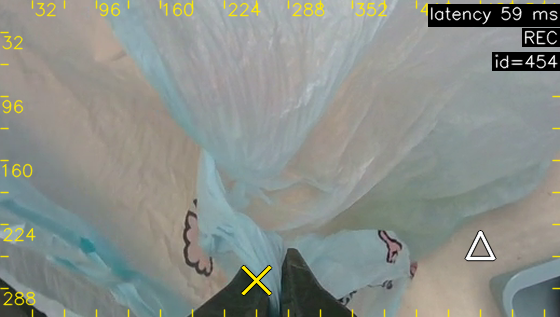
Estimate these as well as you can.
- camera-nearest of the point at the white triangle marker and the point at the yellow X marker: point at the yellow X marker
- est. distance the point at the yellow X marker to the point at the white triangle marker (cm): 32.6
